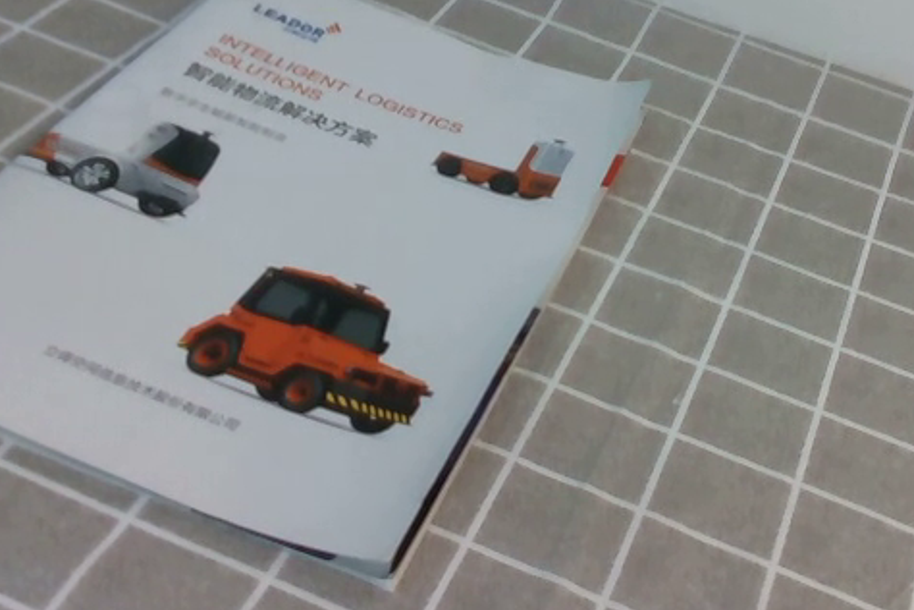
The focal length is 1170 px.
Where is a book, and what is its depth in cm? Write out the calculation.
Position in the image: (303, 249)
Edge pixels: (31, 146), (524, 337)
Size in the image = sqrt((524 - 31)**2 + (337 - 146)**2) = 529 px
Physical size ~ 20.3 cm
Depth = focal length * physical size / size in the image = 1170 * 20.3 / 529 = 44.9 cm
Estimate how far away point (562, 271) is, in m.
0.48
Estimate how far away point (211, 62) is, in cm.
51.4
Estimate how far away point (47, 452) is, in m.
0.37
